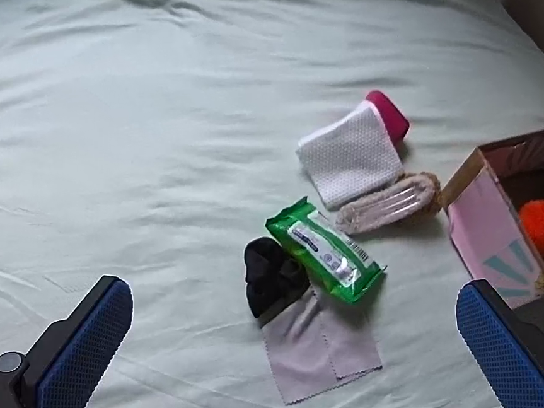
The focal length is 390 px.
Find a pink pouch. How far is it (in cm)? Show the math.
Pixel: (391, 115)
Edges: (374, 90), (404, 138)
Size in pixels = sqrt((404 - 374)^2 + (138 - 90)^2) = 57 px
Actual size: about 6.8 cm
Distance from the camera = focal length * actual size / size in pixels = 390 * 6.8 / 57 = 46.5 cm
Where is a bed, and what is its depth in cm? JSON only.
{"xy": [57, 139], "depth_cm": 37.3}
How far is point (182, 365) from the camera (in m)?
0.287
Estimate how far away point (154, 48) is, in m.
0.481
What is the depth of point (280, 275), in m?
0.324
